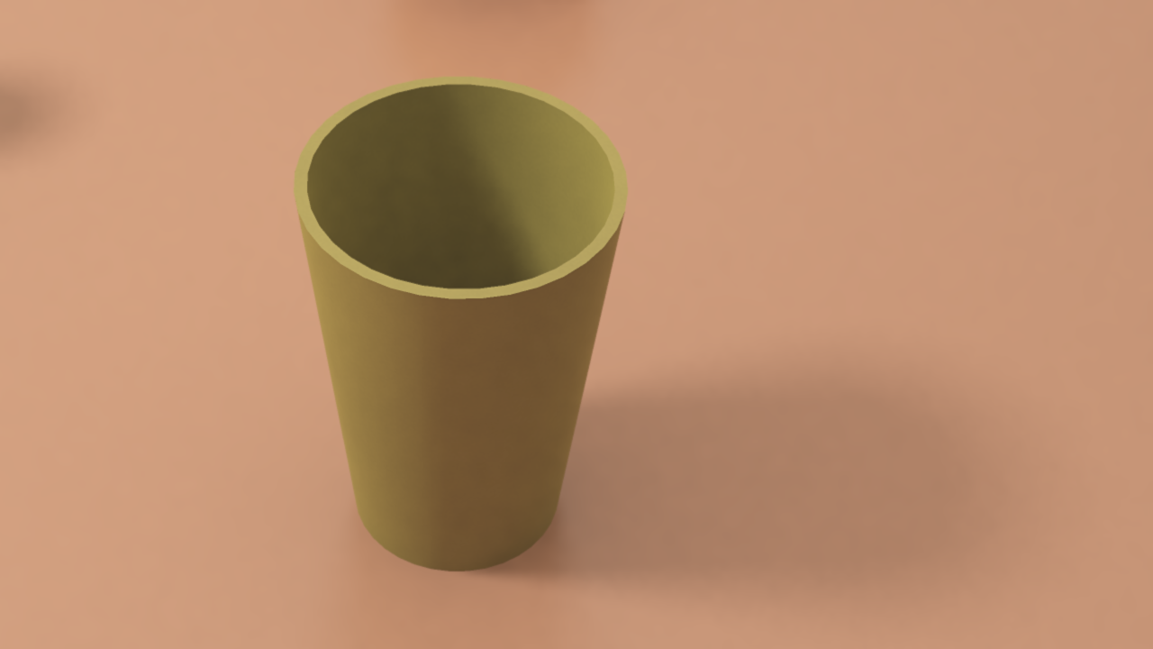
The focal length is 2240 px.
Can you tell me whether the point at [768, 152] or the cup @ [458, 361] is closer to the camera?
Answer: cup @ [458, 361]
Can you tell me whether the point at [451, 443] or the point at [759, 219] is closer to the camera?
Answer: point at [451, 443]
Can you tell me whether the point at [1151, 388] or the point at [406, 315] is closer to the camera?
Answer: point at [406, 315]
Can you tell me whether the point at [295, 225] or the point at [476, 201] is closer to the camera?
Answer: point at [476, 201]
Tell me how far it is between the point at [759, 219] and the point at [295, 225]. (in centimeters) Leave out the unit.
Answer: 13.8
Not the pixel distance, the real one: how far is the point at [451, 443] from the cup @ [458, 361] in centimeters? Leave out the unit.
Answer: 3.2
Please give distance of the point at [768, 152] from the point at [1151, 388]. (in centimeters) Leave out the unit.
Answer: 14.0
